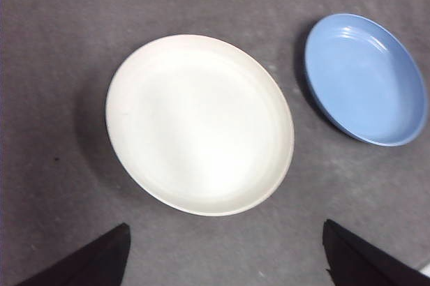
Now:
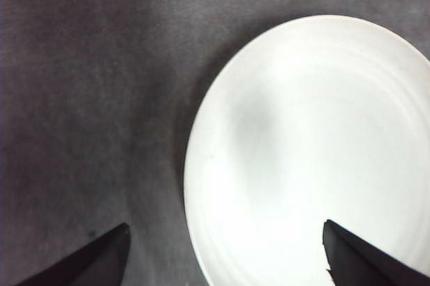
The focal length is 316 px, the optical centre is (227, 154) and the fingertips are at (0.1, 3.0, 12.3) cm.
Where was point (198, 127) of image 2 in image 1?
[112, 94]
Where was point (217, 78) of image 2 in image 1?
[121, 66]
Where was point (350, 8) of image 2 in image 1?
[205, 34]
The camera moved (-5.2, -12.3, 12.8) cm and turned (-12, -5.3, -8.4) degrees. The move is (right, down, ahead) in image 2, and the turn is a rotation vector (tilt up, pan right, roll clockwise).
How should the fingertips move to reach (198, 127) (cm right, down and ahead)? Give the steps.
Match in image 1: (112, 94)
Lens distortion: small
With the camera's turn undone = (112, 94) rotated by (12, 5.3, 8.4) degrees = (153, 9)
Disparity in y = 9 - 127 = -118 px
Pixels from centre = 9 - 154 = -145 px
Depth = (focal length * move down - pixels from centre * move ahead) / disparity = (316 * (-12.3) - (-145) * 12.8) / (-118) = (-3886.8 - (-1856)) / (-118) = -2030.8 / (-118) = 17.2 cm
Right of the camera = (x - centre x) * depth / focal length = (198 - 227) * 17.2 / 316 = -1.6 cm
Down from the camera = (y - centre y) * depth / focal length = (127 - 154) * 17.2 / 316 = -1.5 cm
Offset = (right, down, depth) - fingertips = (-1.6, -1.5, 17.2) - (0.1, 3.0, 12.3) = (-1.7, -4.5, 4.9) cm
Would the fingertips close on that exact spot? no
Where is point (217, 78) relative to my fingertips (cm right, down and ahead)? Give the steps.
Match in image 1: (121, 66)
Lens distortion: small
With the camera's turn undone = (121, 66) rotated by (12, 5.3, 8.4) degrees = (164, -21)
Disparity in y = -21 - 78 = -99 px
Pixels from centre = -21 - 154 = -175 px
Depth = (focal length * move down - pixels from centre * move ahead) / disparity = (316 * (-12.3) - (-175) * 12.8) / (-99) = (-3886.8 - (-2240)) / (-99) = -1646.8 / (-99) = 16.6 cm
Right of the camera = (x - centre x) * depth / focal length = (217 - 227) * 16.6 / 316 = -0.5 cm
Down from the camera = (y - centre y) * depth / focal length = (78 - 154) * 16.6 / 316 = -4.0 cm
Offset = (right, down, depth) - fingertips = (-0.5, -4.0, 16.6) - (0.1, 3.0, 12.3) = (-0.6, -7.0, 4.3) cm
Would the fingertips close on that exact spot? no
